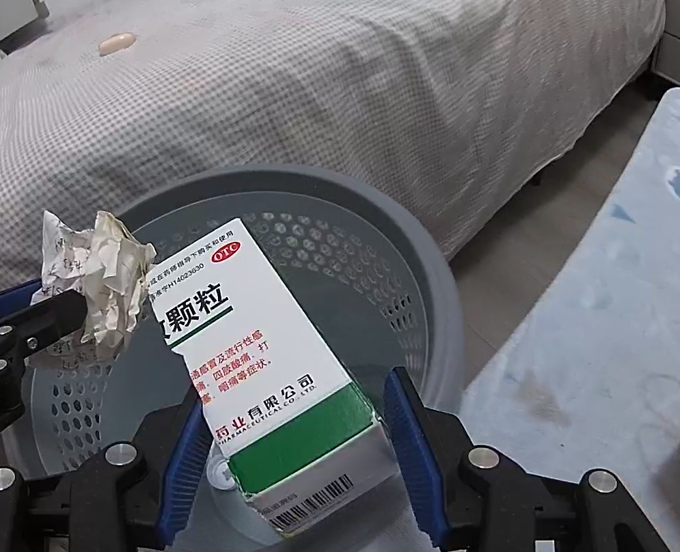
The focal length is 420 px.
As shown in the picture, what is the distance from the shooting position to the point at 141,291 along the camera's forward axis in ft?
0.536

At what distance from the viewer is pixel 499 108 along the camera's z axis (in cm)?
54.1

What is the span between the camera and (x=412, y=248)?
0.215 metres

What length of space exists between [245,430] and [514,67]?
0.608m

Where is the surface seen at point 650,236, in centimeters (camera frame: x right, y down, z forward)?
(20.4, -2.5, 21.8)

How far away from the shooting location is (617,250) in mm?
215

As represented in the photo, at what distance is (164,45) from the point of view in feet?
1.253

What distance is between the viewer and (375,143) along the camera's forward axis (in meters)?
0.445

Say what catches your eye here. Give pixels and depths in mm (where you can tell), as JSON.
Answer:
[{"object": "paper", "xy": [101, 285], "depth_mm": 162}, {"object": "blue-patterned table", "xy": [678, 251]}]

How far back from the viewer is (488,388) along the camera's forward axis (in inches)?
7.02

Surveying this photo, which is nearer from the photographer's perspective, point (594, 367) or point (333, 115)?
point (594, 367)

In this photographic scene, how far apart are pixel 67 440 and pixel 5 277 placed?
6.38 inches

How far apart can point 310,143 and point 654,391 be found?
34.3 cm

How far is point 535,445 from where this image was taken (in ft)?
0.516

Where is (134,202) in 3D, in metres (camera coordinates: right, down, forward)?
(-0.149, -0.054, 0.276)

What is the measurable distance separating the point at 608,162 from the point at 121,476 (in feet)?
3.840

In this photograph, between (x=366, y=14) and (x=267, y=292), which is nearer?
(x=267, y=292)

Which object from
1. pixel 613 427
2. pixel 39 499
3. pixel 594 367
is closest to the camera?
pixel 39 499
